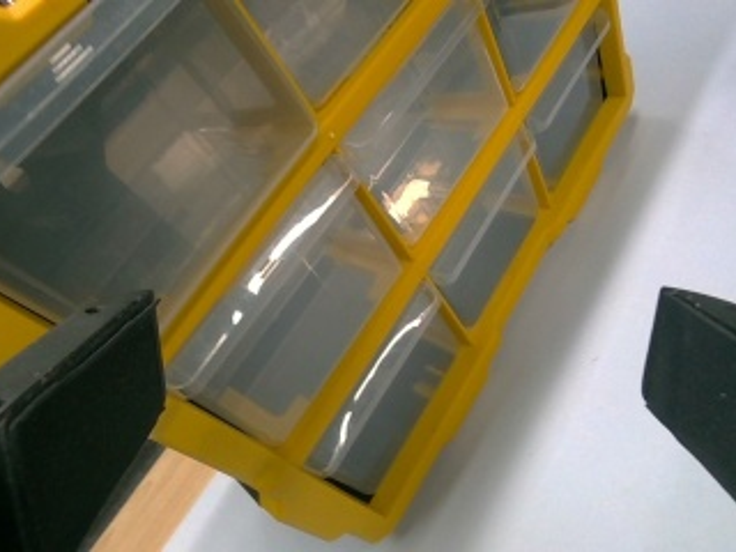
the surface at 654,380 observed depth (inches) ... 3.7
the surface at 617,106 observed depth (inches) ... 15.7
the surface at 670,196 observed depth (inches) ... 14.0
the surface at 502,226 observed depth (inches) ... 13.3
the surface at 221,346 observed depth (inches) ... 7.3
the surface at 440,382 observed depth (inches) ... 12.8
